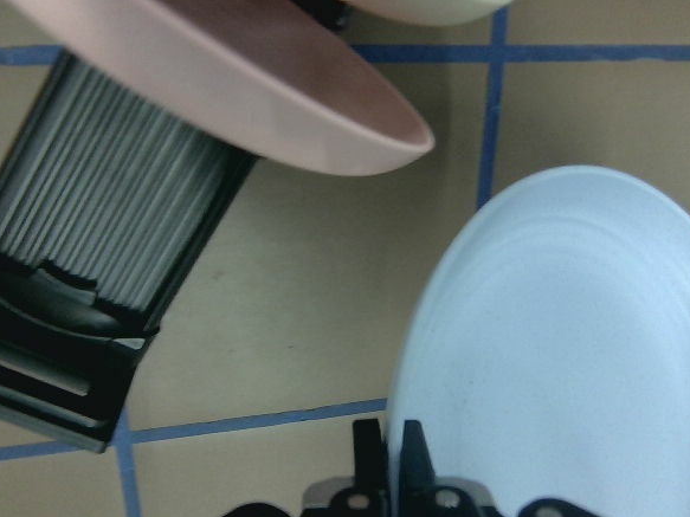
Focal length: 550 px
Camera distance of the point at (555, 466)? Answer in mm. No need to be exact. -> 225 mm
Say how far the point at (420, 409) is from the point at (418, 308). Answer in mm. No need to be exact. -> 46 mm
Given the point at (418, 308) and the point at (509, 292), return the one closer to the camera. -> The point at (418, 308)
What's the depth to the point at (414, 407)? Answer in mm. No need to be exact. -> 204 mm
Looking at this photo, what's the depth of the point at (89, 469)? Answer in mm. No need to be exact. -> 366 mm
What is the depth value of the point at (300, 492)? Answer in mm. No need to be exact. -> 410 mm
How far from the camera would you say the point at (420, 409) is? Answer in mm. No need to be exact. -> 205 mm
